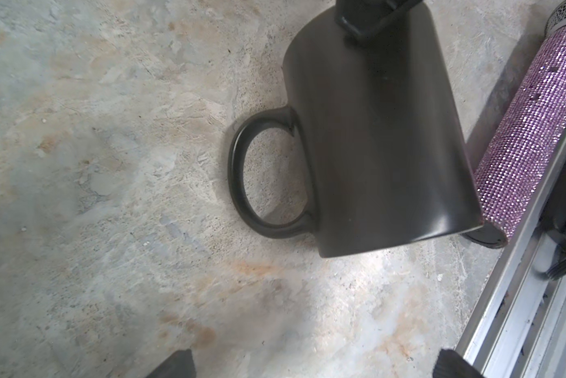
How far is the handle at (280, 117) beyond where the jaws currently end, along the gripper axis?
10.8 centimetres
If I'm looking through this camera, how far away is the mug at (370, 110)?
12.5 centimetres
How much lateral travel brings the tool tip in line with the mug at (370, 110)?
2.4 centimetres right
How far should you strafe to line up with the handle at (280, 117)?
2.2 centimetres left
